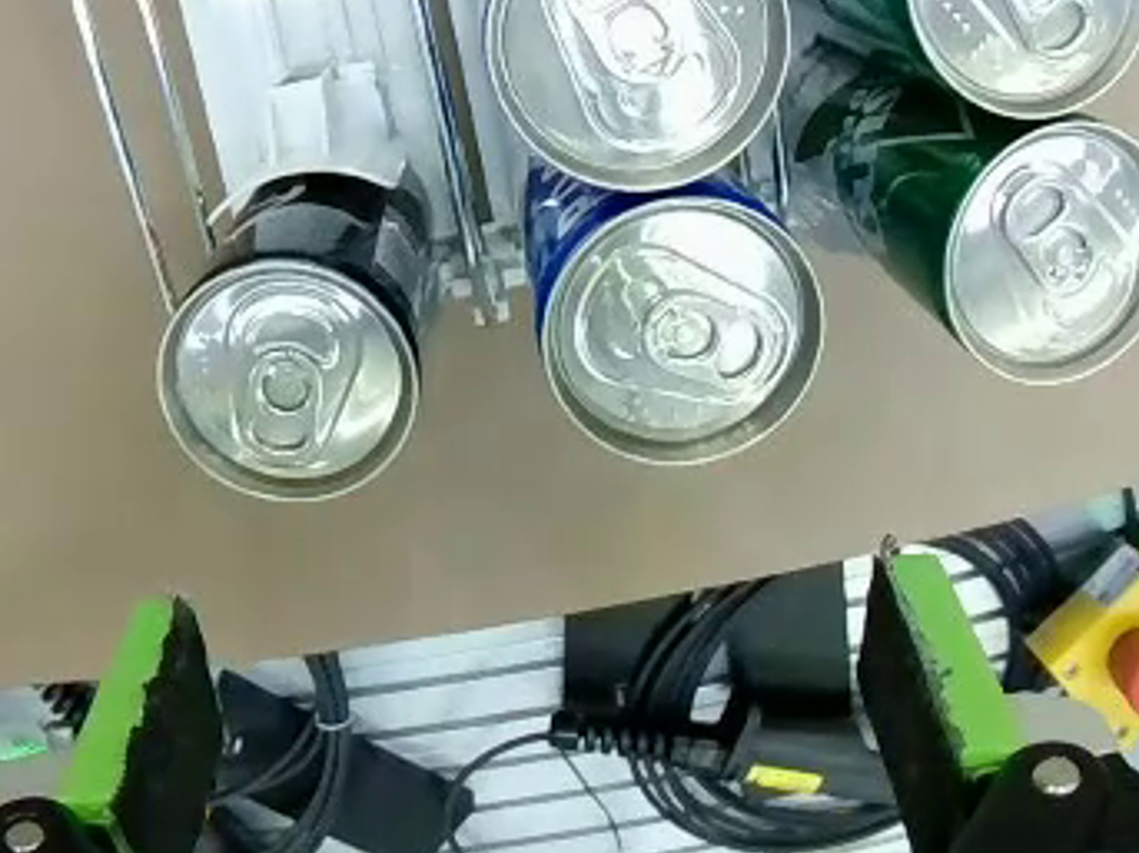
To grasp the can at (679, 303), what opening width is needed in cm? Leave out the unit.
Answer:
5.2
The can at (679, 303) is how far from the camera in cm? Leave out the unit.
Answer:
20.9
